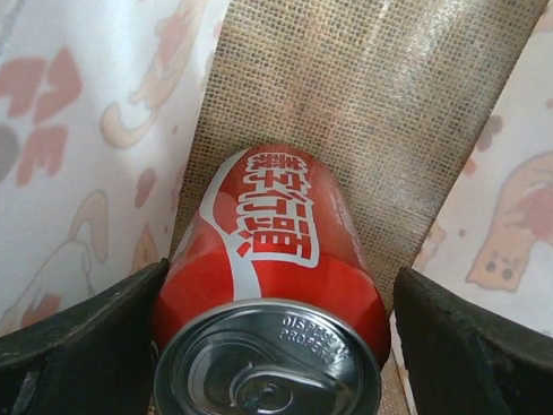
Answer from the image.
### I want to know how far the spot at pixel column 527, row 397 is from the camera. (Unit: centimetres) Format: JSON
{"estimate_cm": 6.3}

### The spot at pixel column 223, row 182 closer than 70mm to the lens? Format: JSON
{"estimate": false}

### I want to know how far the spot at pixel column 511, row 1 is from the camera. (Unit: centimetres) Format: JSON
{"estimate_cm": 16.9}

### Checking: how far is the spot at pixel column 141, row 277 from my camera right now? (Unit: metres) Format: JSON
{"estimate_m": 0.127}

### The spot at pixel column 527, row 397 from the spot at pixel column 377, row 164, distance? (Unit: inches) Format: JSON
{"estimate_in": 5.5}

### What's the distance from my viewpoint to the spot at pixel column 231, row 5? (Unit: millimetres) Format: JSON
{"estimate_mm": 171}

